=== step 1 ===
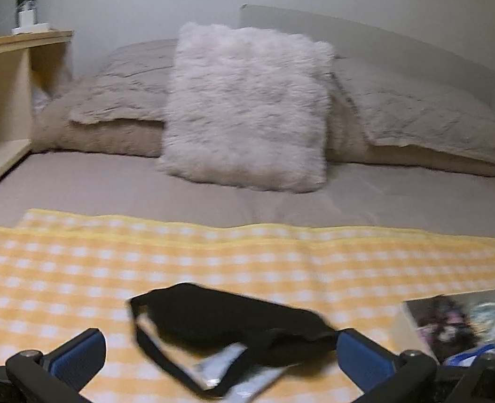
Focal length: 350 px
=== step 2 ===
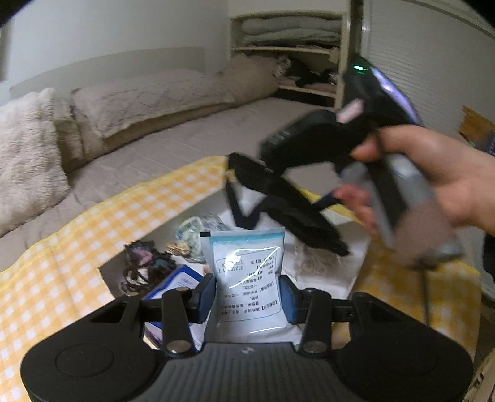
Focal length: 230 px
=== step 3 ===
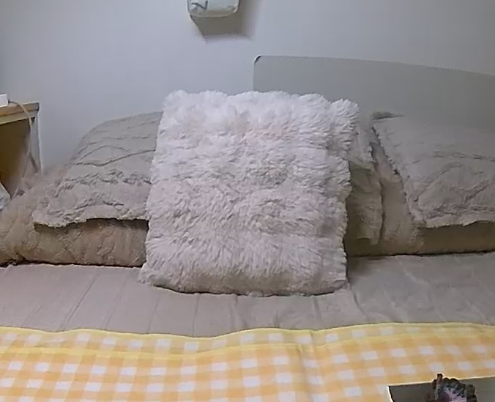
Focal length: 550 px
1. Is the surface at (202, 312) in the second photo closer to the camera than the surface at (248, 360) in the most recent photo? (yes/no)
yes
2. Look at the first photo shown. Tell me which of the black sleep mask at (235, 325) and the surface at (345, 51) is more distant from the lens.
the surface at (345, 51)
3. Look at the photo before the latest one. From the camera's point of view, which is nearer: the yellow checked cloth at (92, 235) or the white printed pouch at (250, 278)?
the white printed pouch
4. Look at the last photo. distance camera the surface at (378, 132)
134.0 cm
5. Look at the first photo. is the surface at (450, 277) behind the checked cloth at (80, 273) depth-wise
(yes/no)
yes
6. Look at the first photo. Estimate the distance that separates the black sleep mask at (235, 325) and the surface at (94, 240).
26.7 cm
